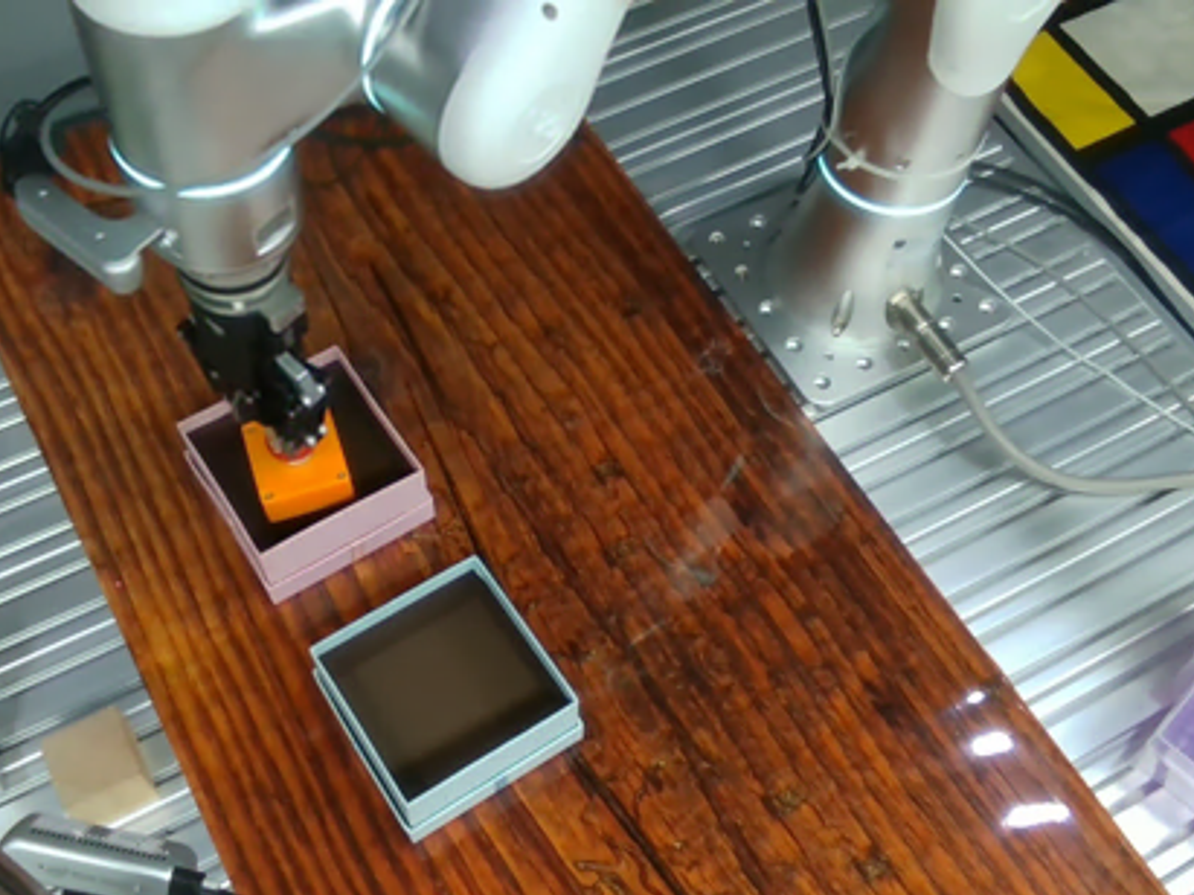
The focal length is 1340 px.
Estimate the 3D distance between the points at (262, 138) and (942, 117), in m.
0.533
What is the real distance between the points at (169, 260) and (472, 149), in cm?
21.6
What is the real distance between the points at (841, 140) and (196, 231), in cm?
54.6
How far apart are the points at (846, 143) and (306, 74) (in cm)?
51.8
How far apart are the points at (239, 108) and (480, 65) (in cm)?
12.8
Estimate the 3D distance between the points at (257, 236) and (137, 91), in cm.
12.4
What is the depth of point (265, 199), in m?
0.753
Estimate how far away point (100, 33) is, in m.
0.633
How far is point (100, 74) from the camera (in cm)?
66.3
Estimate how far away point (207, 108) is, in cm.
67.1
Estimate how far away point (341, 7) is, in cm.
66.4
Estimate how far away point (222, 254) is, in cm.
76.8
